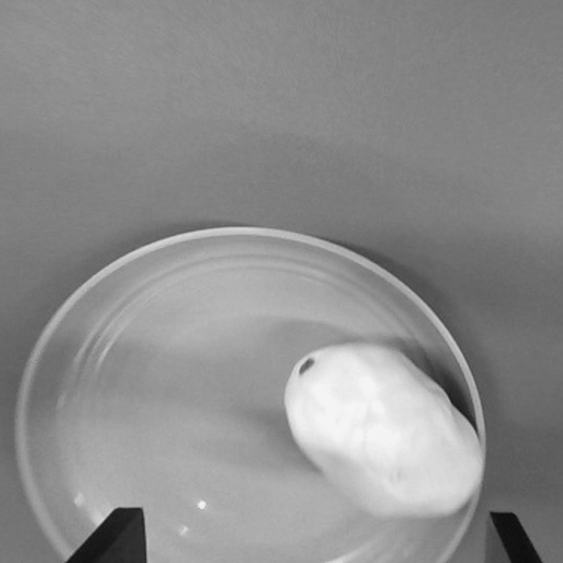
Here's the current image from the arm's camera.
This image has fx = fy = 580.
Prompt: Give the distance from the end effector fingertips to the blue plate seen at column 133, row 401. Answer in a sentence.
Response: The distance from the fingertips to the blue plate seen at column 133, row 401 is 13.1 cm.

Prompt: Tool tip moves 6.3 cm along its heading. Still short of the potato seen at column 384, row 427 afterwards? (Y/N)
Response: N.

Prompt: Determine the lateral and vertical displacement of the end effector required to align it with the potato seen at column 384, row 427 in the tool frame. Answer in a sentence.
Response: To face the potato seen at column 384, row 427 head-on, the hand should translate 2.0 cm to the right and 1.2 cm up.

